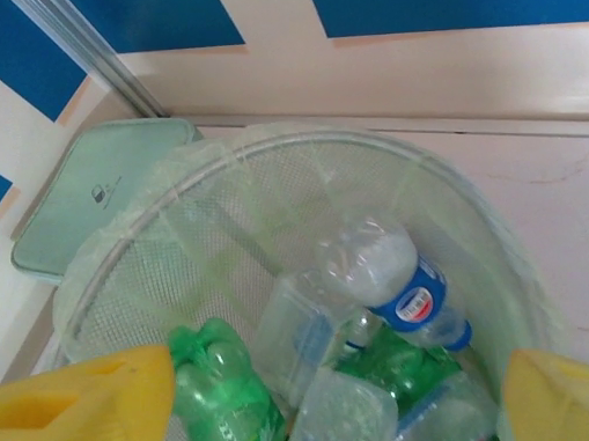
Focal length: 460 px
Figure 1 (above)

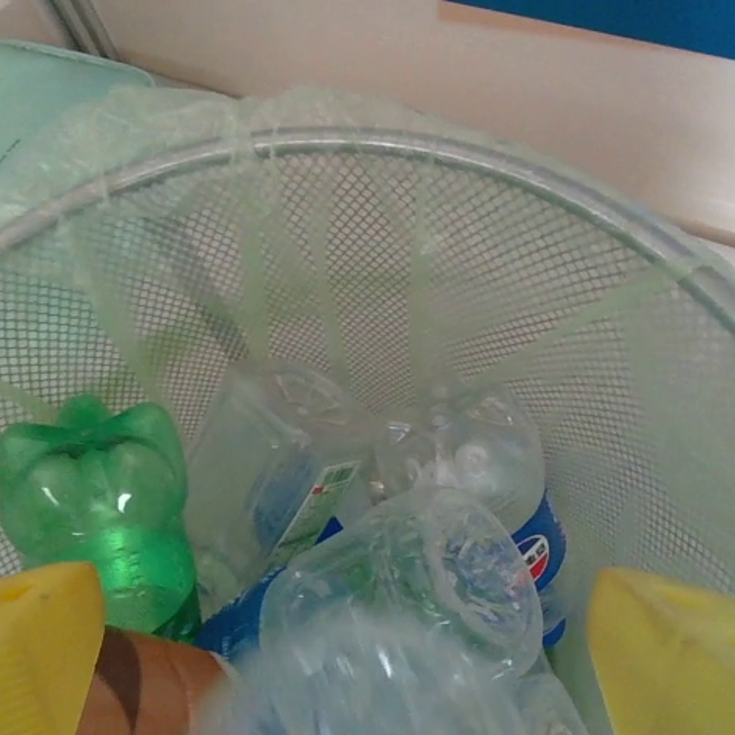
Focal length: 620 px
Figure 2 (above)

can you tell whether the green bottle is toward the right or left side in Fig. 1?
right

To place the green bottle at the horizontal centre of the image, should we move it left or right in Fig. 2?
right

